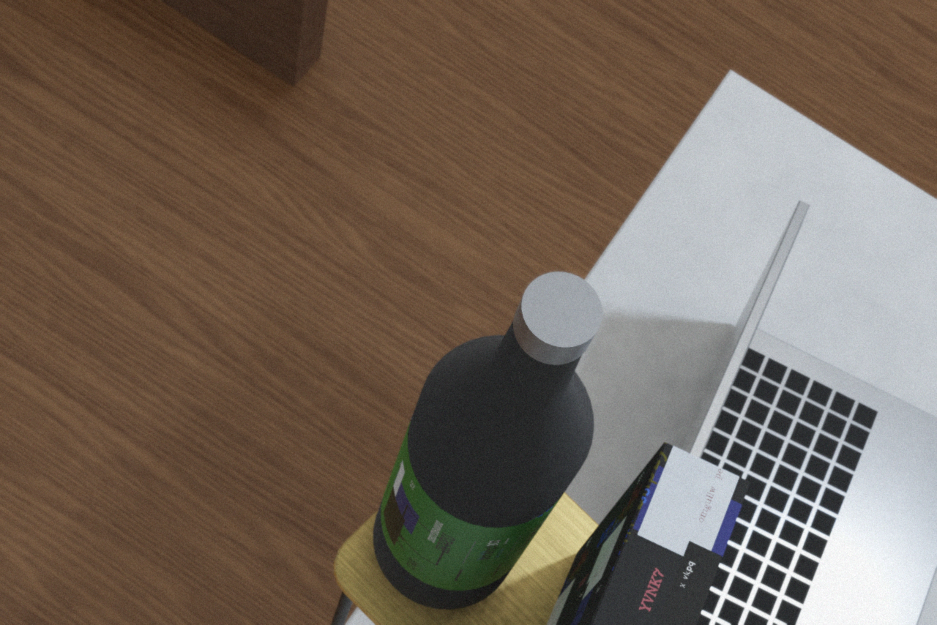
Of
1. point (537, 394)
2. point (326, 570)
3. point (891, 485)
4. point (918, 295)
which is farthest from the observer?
point (326, 570)

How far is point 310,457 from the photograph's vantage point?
2.192m

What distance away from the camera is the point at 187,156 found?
2340 mm

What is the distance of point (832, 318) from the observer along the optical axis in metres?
1.317

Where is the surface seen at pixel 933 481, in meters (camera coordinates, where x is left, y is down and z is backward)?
(-0.350, 0.127, -1.260)

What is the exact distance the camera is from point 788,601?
3.947 ft

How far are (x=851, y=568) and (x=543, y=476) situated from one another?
0.599 metres

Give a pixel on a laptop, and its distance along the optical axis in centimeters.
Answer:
(815, 483), 124.4 centimeters

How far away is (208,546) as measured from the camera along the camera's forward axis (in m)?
2.124

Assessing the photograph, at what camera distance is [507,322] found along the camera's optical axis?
2314 millimetres

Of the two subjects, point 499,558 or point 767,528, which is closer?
point 499,558

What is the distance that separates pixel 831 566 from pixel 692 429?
15.4 cm

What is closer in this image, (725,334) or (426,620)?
(426,620)

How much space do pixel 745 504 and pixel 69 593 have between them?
1.115m

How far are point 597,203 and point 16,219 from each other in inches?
31.93

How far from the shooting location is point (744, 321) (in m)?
1.125

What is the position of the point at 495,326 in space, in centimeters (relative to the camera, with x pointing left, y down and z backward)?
(-3.7, 1.9, -230.9)

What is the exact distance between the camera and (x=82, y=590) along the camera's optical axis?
2.077 m
